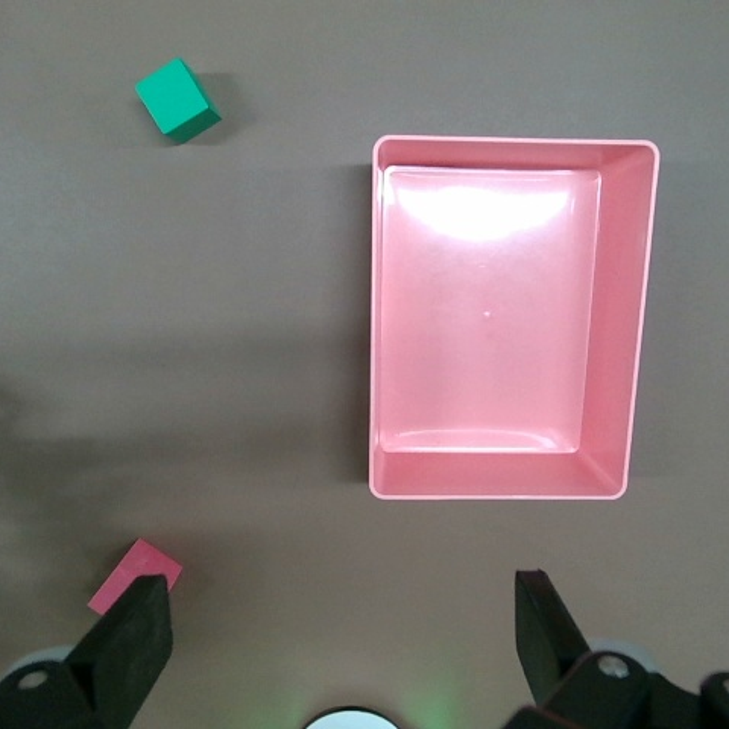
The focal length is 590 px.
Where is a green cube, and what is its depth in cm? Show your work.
Position in the image: (181, 107)
Edge pixels: (152, 118), (201, 87)
Apparent size = √((201 - 152)² + (118 - 87)²) = 58 px
Actual size ≈ 5.2 cm
Depth = focal length · actual size / apparent size = 590 · 5.2 / 58 = 52.9 cm
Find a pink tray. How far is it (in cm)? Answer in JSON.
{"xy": [511, 243], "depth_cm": 59.9}
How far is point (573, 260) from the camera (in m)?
0.603
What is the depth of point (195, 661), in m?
0.693
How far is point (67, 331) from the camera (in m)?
0.611
